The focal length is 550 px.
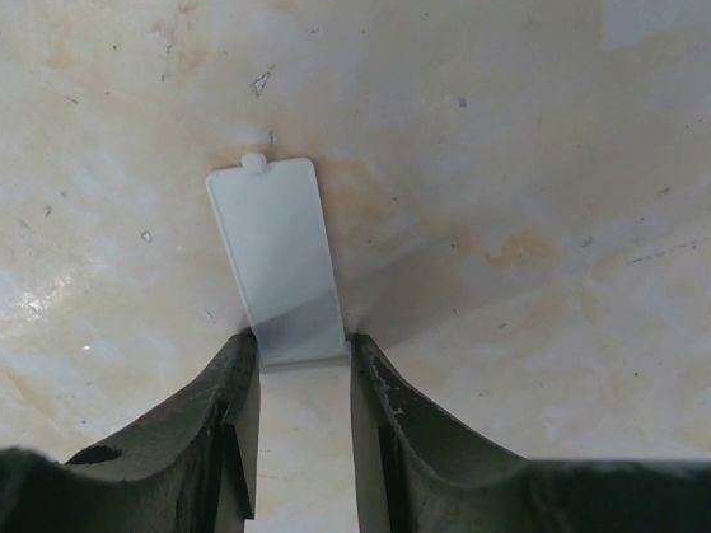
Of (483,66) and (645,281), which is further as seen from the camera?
(645,281)

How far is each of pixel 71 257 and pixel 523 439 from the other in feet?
0.470

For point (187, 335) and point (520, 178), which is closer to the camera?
point (520, 178)

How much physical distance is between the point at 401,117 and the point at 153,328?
8.5 cm

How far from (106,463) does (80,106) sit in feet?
0.249

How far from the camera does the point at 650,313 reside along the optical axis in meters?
0.148

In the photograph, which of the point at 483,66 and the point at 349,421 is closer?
the point at 483,66

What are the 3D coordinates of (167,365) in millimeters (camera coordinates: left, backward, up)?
(53, -152, -28)

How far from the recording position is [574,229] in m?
0.131

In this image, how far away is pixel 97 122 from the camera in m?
0.110

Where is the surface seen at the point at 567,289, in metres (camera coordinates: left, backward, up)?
(-0.053, -0.142, -0.006)

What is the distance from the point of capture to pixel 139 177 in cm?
11.8

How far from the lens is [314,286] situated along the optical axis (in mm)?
137

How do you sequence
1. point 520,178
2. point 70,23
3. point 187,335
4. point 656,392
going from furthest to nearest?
point 656,392 → point 187,335 → point 520,178 → point 70,23

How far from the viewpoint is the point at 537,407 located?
16.9 cm

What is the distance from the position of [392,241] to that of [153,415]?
0.220ft

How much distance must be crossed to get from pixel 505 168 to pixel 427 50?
0.031 metres

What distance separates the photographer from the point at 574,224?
0.428 ft

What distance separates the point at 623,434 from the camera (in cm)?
17.8

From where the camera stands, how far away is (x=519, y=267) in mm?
137

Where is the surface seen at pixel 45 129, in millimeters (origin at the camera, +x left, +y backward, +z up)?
(65, -110, 29)

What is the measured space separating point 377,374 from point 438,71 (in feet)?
0.199

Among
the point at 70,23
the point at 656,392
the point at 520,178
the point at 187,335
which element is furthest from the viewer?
the point at 656,392
